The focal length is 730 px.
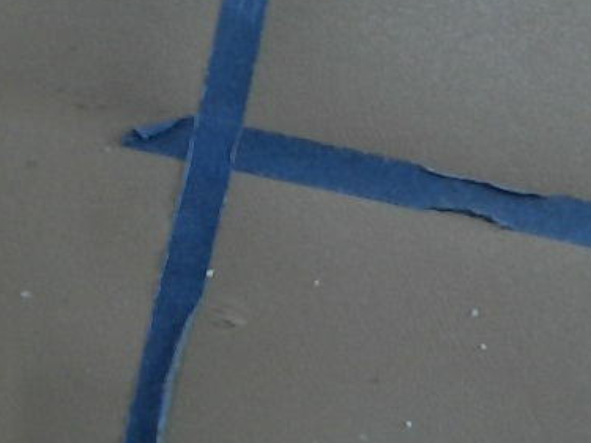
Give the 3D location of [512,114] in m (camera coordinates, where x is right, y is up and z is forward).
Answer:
(0.048, 0.024, 0.159)

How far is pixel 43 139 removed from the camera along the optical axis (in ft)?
0.548

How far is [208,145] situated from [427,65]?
0.051m

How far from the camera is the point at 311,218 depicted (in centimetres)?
16.1

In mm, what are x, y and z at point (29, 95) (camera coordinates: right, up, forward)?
(-57, 27, 168)

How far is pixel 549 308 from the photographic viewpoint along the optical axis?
0.155 m

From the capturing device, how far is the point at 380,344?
158mm

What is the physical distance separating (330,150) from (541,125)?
0.047 meters

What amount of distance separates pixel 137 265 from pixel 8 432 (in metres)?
0.046

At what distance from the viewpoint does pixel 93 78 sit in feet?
0.549

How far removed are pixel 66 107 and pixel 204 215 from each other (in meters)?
0.038

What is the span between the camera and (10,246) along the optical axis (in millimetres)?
166

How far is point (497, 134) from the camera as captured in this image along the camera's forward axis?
0.522 feet

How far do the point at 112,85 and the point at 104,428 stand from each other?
0.244 ft

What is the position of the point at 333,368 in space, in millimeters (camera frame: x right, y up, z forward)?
(8, -32, 158)

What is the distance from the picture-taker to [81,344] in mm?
163

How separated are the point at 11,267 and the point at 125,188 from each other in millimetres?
30

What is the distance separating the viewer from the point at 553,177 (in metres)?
0.157
